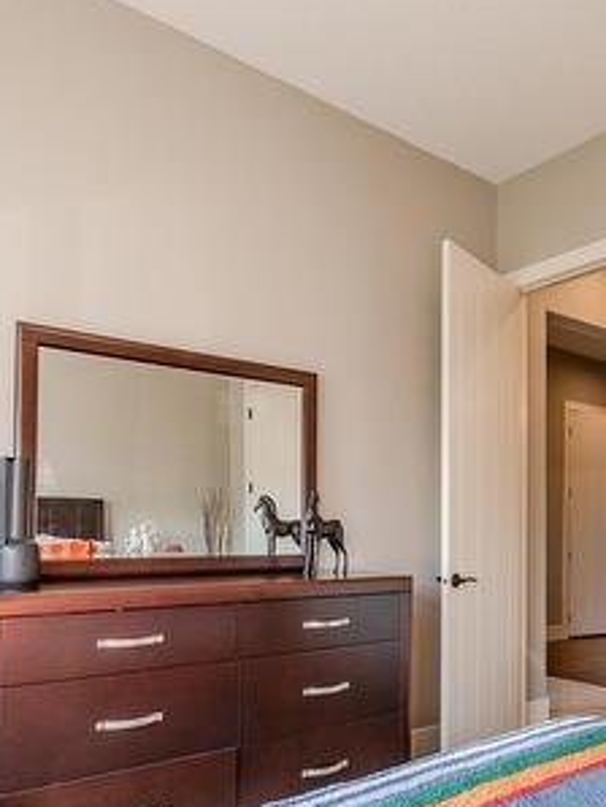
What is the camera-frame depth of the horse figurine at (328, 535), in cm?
285.7
